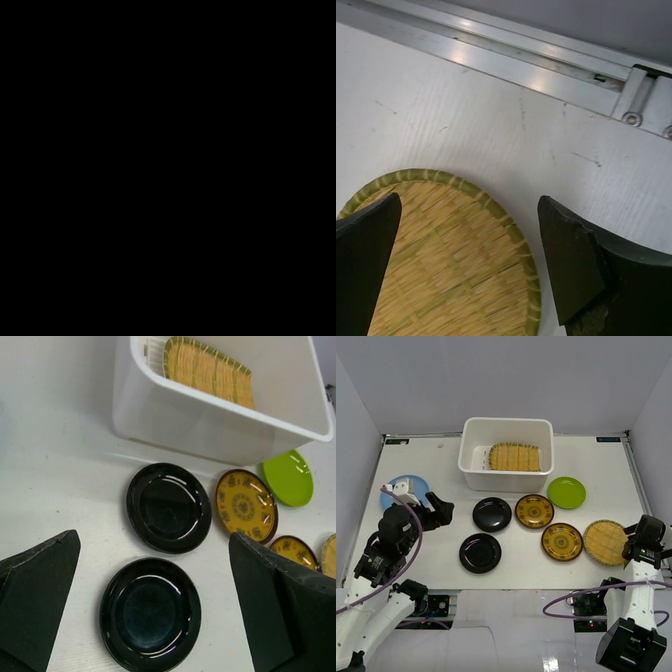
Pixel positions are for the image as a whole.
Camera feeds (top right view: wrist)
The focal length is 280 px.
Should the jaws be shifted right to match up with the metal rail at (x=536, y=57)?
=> Yes.
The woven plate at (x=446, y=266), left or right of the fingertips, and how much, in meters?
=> Left: 0.020 meters.
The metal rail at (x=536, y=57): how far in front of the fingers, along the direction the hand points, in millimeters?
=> Approx. 120 millimeters.
